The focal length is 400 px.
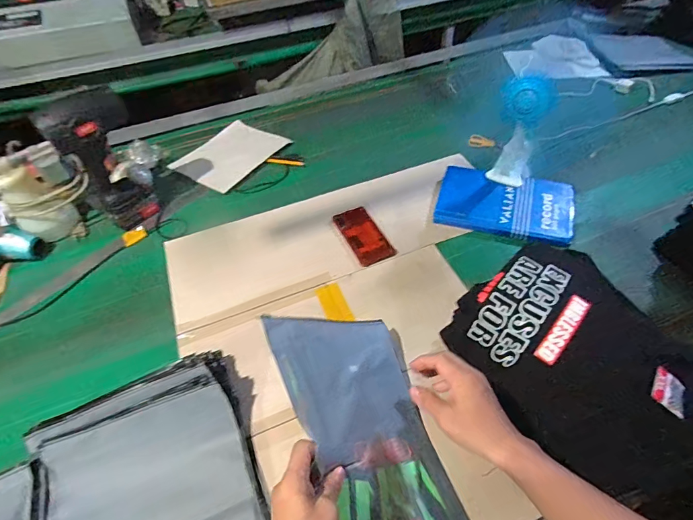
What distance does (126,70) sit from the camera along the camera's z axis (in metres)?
1.75

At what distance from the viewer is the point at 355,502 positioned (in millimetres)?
435

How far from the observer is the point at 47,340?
0.80 m

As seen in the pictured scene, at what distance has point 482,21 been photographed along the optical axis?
5.996 feet

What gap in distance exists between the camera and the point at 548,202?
33.30 inches

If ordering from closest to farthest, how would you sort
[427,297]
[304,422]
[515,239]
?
1. [304,422]
2. [427,297]
3. [515,239]

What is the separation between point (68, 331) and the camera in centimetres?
81.6

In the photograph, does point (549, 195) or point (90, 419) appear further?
point (549, 195)

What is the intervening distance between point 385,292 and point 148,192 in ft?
2.03

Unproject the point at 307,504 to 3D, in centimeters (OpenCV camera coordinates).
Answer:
(-3.6, 22.7, 37.2)

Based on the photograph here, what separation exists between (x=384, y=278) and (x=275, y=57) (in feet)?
4.71

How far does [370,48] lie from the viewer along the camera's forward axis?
1.78 metres

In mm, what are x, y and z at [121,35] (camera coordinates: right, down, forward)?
(-898, -900, 1616)

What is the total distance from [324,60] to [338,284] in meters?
1.37

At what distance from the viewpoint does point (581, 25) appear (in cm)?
143.9

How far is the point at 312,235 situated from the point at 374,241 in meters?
0.14

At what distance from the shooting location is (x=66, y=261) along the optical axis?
894 mm

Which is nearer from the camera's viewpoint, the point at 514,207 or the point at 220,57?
the point at 514,207

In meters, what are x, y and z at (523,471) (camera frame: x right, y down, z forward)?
(0.176, 0.209, 0.391)

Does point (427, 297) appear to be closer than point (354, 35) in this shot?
Yes

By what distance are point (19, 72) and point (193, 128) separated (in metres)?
1.04

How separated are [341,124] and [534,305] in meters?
0.91

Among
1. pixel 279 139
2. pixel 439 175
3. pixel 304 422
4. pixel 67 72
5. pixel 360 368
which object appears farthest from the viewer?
pixel 67 72
